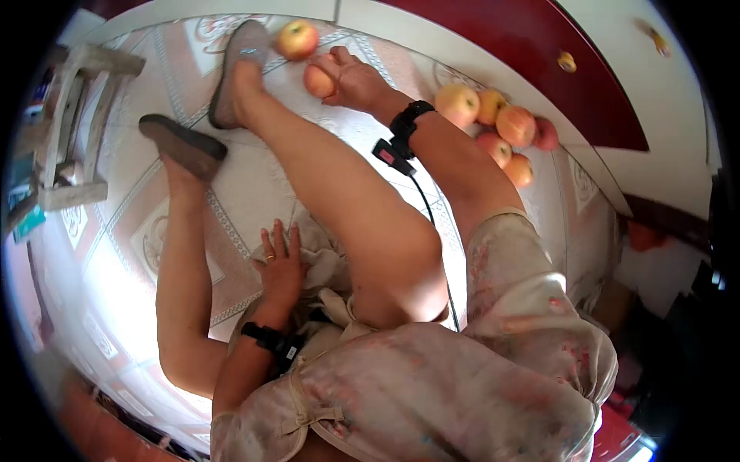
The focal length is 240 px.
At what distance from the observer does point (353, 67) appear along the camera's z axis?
1.035 feet

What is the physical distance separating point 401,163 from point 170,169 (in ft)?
1.35

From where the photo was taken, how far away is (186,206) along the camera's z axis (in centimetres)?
33.2

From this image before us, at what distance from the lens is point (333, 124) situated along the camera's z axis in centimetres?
44.3

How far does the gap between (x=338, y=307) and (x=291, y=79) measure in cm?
45.3

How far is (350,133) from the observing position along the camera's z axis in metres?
0.45

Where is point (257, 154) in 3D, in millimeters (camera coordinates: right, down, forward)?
(-222, -153, 434)

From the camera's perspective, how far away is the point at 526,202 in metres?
0.56

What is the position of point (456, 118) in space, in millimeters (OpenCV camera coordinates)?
(180, -221, 413)

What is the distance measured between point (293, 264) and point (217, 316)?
11.73 inches

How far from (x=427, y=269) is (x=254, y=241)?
0.37m

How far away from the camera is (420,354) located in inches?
6.97

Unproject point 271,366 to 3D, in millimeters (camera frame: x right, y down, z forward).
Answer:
(-147, 212, 300)

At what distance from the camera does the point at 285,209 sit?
468mm

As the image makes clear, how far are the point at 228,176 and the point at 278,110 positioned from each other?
0.22 meters

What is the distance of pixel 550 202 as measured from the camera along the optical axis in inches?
23.01

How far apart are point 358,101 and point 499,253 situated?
0.959ft

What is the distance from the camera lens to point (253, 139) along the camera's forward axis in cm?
42.4
